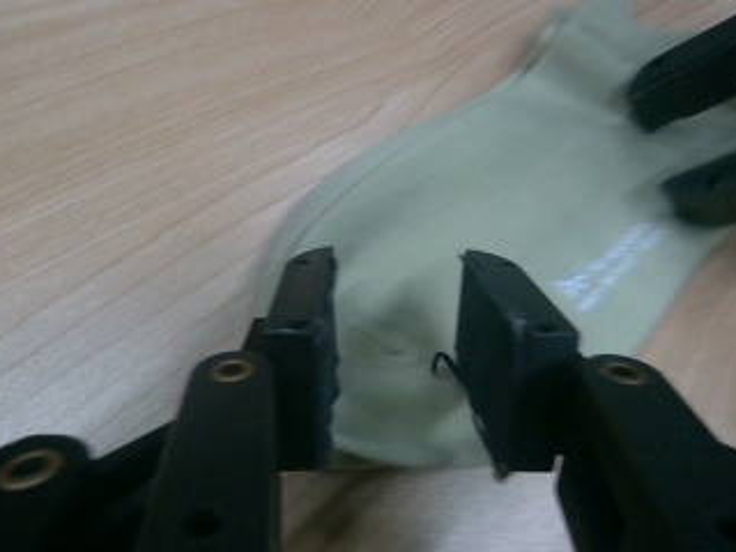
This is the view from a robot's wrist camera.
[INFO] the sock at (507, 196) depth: 0.13 m
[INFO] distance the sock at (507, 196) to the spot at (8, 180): 0.13 m
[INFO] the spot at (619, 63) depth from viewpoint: 0.16 m
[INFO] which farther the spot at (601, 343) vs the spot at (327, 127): the spot at (327, 127)
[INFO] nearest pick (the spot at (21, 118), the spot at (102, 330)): the spot at (102, 330)
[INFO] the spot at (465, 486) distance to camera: 0.11 m
